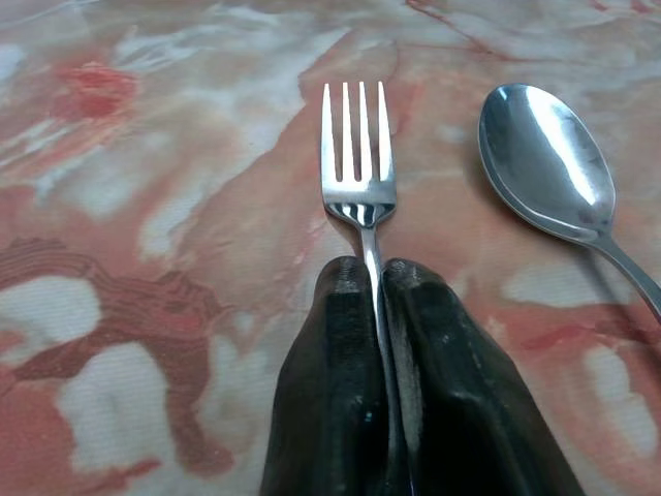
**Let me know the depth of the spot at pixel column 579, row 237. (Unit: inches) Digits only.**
4.5

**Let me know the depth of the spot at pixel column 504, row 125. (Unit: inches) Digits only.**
5.1

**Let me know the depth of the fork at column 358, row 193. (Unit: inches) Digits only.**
5.1

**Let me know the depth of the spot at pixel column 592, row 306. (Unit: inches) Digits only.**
4.2

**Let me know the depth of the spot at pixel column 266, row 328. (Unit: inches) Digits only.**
4.1

